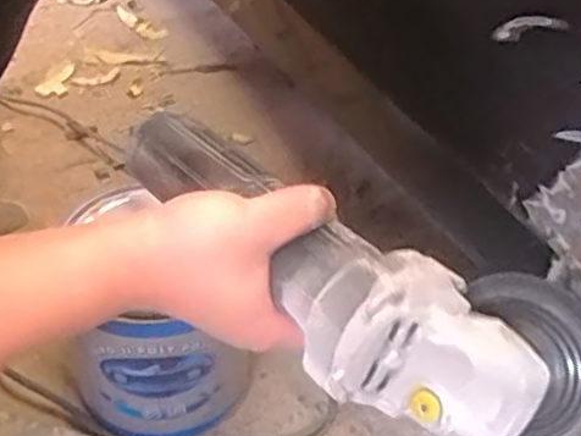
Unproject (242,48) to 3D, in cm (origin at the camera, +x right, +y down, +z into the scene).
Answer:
(-8.1, -27.9, 115.5)

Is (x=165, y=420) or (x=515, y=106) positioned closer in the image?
(x=515, y=106)

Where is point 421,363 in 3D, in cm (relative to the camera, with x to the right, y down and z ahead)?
(5.7, 6.4, 31.0)

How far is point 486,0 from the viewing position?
34.9 centimetres

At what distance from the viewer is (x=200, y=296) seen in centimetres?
35.8

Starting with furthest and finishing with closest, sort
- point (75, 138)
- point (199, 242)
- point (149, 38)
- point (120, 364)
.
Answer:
1. point (149, 38)
2. point (75, 138)
3. point (120, 364)
4. point (199, 242)

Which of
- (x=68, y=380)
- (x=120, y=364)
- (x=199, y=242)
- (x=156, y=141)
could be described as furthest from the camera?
(x=68, y=380)

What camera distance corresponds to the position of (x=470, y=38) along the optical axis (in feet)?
1.198

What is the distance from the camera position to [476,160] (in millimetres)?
375

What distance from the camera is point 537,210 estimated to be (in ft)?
1.142

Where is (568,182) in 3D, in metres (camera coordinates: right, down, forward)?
(0.127, -0.016, 0.334)

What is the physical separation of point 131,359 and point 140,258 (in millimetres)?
191

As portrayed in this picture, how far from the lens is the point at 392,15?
0.412 m

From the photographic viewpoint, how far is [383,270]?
31.3 centimetres

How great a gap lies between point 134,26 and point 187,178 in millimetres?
847

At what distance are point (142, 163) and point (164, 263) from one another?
108mm

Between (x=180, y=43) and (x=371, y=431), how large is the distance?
771mm

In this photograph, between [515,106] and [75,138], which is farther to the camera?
[75,138]

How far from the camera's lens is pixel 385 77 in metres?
0.430

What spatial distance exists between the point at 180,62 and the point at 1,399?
679mm

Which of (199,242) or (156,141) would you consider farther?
(156,141)

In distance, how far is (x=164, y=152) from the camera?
42.0cm

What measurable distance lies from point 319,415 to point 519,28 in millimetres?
395
